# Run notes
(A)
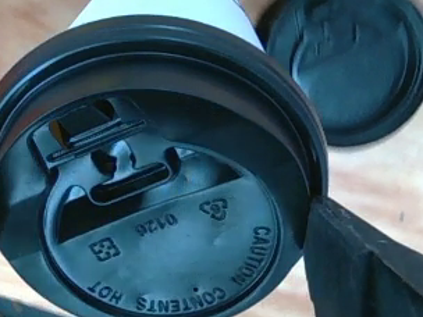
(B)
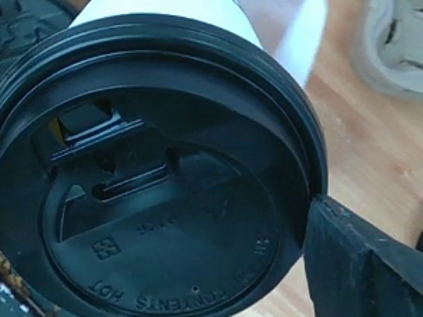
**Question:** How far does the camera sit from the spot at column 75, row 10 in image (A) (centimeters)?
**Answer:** The distance between the lens and the spot at column 75, row 10 in image (A) is 37.5cm.

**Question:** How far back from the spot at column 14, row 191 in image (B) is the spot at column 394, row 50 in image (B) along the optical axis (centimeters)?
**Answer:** The range offset of the spot at column 394, row 50 in image (B) beyond the spot at column 14, row 191 in image (B) is 33.5cm.

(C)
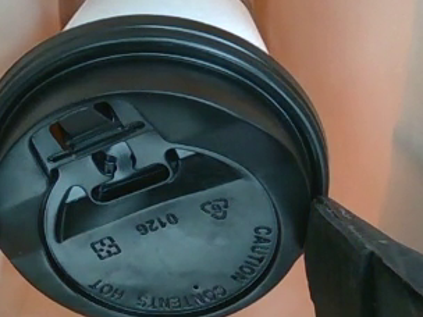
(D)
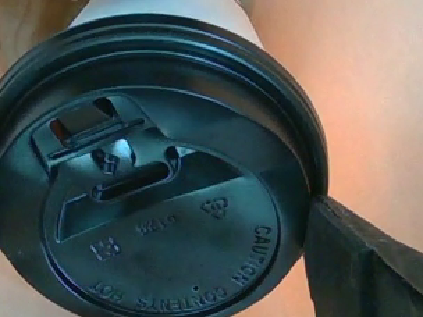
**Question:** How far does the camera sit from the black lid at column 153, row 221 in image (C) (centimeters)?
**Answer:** The depth of the black lid at column 153, row 221 in image (C) is 14.1cm.

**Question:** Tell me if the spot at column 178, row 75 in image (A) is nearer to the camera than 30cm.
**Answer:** Yes

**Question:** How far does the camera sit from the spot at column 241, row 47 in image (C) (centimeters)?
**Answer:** The spot at column 241, row 47 in image (C) appears at a camera distance of 13.3cm.

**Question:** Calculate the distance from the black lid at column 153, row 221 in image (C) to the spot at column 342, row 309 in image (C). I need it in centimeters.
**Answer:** Straight-line distance, the black lid at column 153, row 221 in image (C) to the spot at column 342, row 309 in image (C): 4.9cm.

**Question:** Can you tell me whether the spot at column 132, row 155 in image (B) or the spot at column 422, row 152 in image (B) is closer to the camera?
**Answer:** Weighing the spot at column 132, row 155 in image (B) against the spot at column 422, row 152 in image (B) for camera distance, the nearer is the spot at column 132, row 155 in image (B).

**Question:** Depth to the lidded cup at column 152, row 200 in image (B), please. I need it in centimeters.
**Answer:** The depth of the lidded cup at column 152, row 200 in image (B) is 13.9cm.

